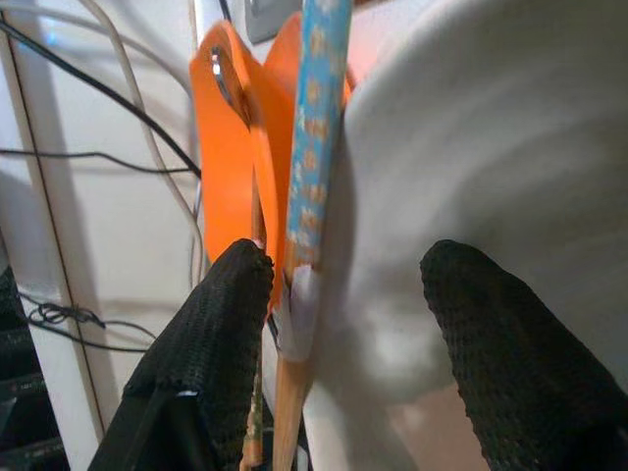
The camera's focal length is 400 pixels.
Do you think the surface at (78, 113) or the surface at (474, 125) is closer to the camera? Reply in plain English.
The surface at (474, 125), I think.
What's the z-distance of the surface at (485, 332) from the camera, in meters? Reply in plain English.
Somewhere near 0.072 m.
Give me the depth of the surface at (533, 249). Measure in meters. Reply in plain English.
The surface at (533, 249) sits about 0.096 m away.
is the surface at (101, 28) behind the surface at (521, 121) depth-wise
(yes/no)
yes
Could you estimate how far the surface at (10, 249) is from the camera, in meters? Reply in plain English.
I'd say 0.389 m.
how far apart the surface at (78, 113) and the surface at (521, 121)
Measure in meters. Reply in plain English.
That's roughly 0.432 m.
